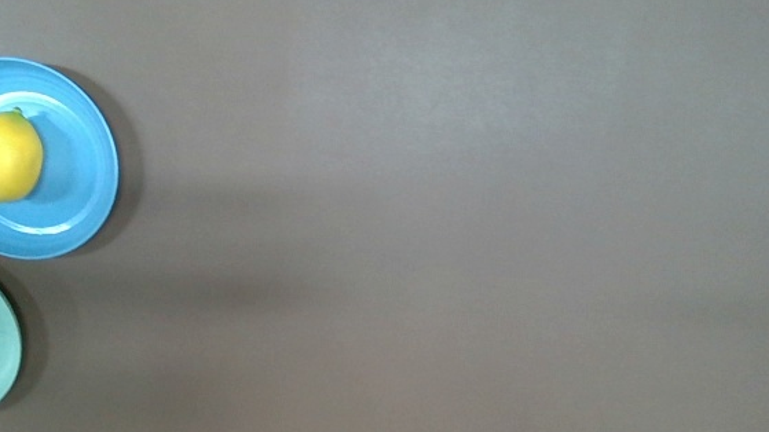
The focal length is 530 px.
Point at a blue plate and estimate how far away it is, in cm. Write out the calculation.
Pixel: (70, 201)
Edges: (17, 58), (17, 256)
Apparent span = 256 - 58 = 198 px
Physical span ~ 19.7 cm
Distance = focal length * physical span / apparent span = 530 * 19.7 / 198 = 52.7 cm
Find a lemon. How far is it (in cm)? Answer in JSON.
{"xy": [3, 156], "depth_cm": 48.7}
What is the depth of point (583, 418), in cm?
61.3
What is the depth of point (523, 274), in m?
0.57
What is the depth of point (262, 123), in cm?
54.0
